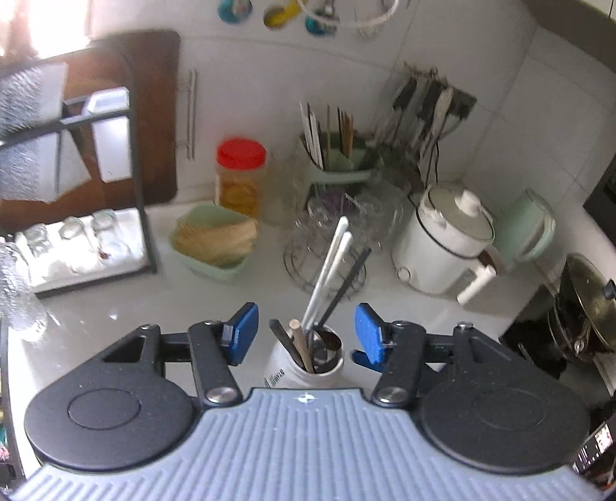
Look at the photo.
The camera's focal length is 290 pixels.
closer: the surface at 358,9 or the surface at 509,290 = surface at 358,9
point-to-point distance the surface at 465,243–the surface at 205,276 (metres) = 0.477
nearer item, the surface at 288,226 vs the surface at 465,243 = surface at 465,243
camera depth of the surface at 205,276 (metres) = 0.488
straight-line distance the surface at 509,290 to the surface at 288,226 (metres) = 0.665
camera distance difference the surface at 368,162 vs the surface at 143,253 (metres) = 0.192
